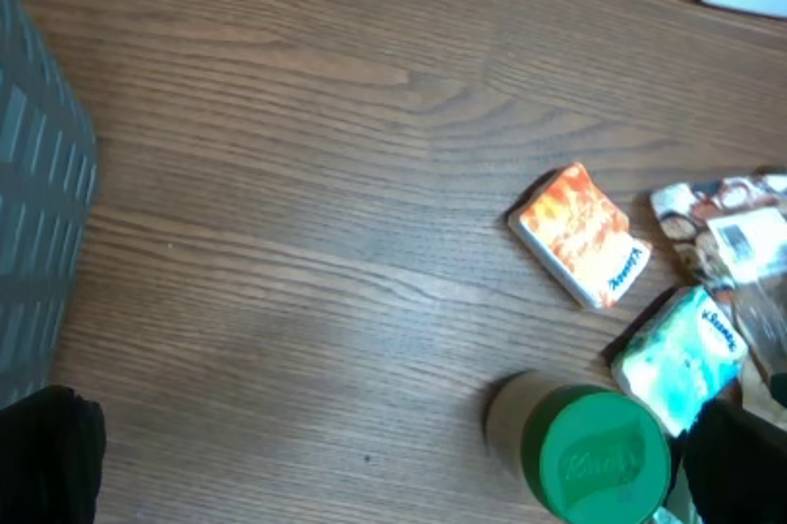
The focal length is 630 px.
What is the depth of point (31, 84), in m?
0.221
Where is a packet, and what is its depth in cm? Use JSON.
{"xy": [571, 227], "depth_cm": 36.5}
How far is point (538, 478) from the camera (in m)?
0.290
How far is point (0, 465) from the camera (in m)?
0.075
